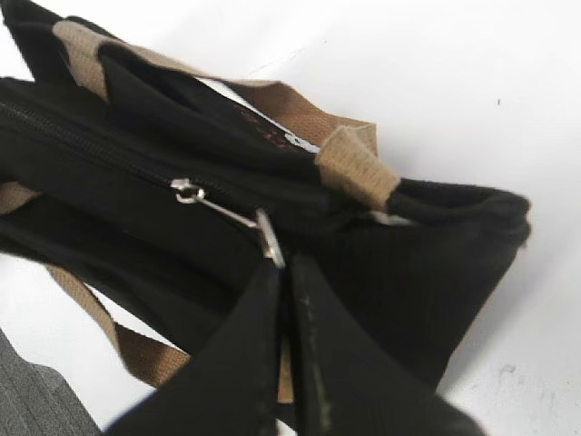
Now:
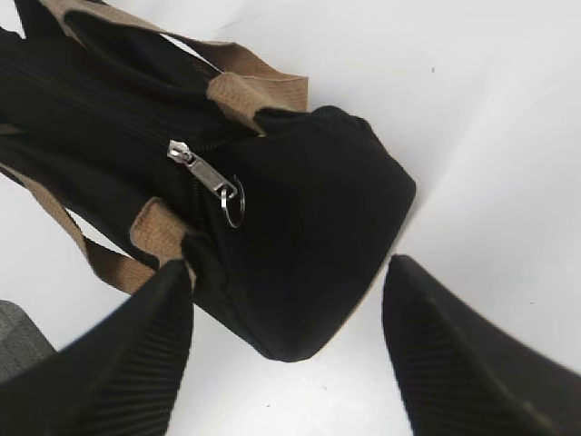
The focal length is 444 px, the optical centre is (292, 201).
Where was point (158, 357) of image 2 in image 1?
on the gripper
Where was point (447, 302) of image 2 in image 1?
on the gripper
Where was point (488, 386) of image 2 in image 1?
on the gripper
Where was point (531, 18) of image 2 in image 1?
out of view
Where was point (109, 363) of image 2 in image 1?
on the gripper
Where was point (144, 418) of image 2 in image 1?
on the gripper
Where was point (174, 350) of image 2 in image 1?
on the gripper
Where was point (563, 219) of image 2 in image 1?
out of view
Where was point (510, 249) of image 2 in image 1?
out of view
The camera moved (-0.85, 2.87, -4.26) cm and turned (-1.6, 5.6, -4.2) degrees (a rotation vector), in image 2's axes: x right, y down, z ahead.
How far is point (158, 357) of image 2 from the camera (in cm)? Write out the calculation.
Same point in image 1: it moves with the camera, so can't triangulate
Depth by eye ≈ 9.3 cm
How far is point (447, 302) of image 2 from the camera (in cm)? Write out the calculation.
Same point in image 1: it moves with the camera, so can't triangulate
Depth by eye ≈ 9.4 cm
